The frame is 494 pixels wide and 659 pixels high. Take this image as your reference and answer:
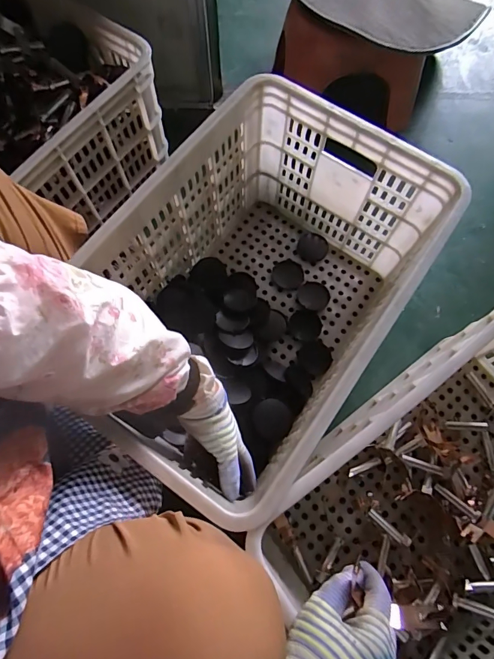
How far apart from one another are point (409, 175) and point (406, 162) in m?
0.020

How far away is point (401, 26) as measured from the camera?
2.356 feet

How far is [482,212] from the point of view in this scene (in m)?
0.832

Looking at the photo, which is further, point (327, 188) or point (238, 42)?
point (238, 42)

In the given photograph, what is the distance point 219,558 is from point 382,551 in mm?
449

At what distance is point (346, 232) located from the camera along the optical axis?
73.0 cm

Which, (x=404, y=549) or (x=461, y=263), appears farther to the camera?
(x=461, y=263)

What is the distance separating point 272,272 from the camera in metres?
0.762

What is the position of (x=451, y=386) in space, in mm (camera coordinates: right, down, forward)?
(366, 101, 698)

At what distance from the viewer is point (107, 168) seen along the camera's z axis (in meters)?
0.653

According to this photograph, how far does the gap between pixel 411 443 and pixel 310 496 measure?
0.614ft

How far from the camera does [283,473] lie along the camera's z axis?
1.310 feet

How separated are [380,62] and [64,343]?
0.802 metres

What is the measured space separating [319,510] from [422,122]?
34.28 inches

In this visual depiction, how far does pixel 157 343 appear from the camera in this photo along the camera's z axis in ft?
1.181

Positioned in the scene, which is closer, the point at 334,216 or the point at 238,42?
the point at 334,216

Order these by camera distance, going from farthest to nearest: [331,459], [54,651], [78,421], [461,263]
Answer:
1. [461,263]
2. [78,421]
3. [331,459]
4. [54,651]

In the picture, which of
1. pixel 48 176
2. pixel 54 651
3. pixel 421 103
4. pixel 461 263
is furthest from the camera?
pixel 421 103

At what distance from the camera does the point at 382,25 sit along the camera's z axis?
721 millimetres

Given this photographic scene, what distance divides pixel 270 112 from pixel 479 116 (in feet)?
2.013

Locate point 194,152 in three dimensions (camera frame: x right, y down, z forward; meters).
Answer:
(-0.072, -0.241, 0.532)

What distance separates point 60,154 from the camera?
21.76 inches

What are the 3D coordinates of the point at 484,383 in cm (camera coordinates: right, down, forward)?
(42.6, 9.6, 70.1)
